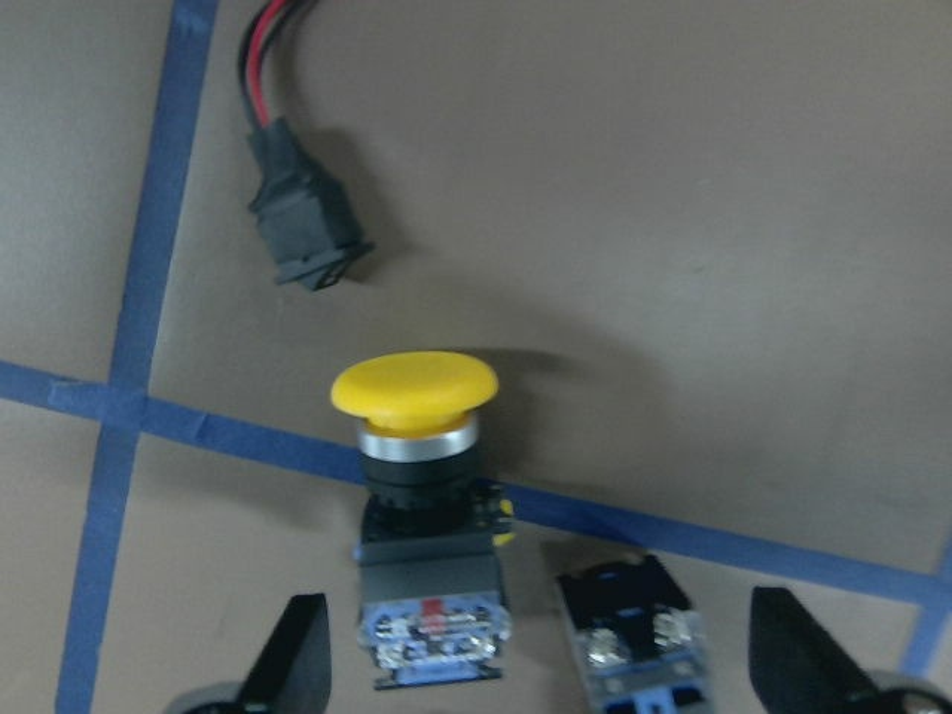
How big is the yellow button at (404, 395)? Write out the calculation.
Physical span: about 3.8 cm
Endpoints: (334, 402), (497, 387)
Span in pixels = sqrt((497 - 334)^2 + (402 - 387)^2) = 164 px
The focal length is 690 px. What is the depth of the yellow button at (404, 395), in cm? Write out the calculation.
Distance from the camera = focal length * physical span / span in pixels = 690 * 3.8 / 164 = 16.0 cm
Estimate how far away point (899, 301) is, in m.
0.189
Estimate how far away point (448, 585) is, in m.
0.162
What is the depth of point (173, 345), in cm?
17.9
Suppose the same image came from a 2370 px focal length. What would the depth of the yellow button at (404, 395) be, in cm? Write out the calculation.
Distance from the camera = focal length * physical span / span in pixels = 2370 * 3.8 / 164 = 54.9 cm
